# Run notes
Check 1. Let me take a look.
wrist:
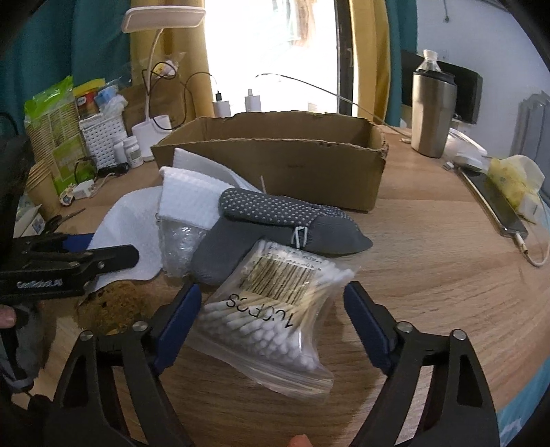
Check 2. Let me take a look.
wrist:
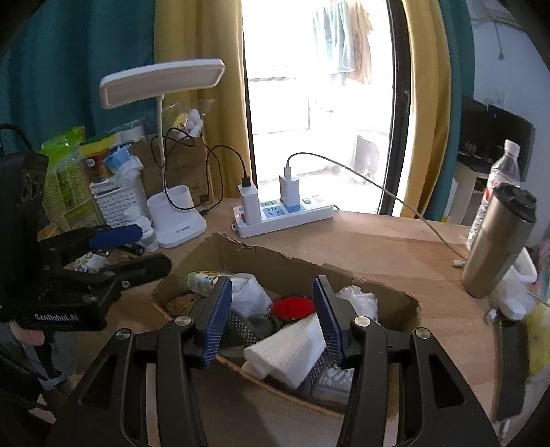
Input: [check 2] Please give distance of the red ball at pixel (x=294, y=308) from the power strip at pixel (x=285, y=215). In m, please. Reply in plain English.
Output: That's roughly 0.205 m.
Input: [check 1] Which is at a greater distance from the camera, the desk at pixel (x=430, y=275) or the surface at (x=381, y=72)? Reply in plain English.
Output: The surface at (x=381, y=72).
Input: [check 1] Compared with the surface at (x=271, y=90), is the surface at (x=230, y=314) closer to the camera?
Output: Yes
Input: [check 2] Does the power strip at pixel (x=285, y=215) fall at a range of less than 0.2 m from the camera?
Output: No
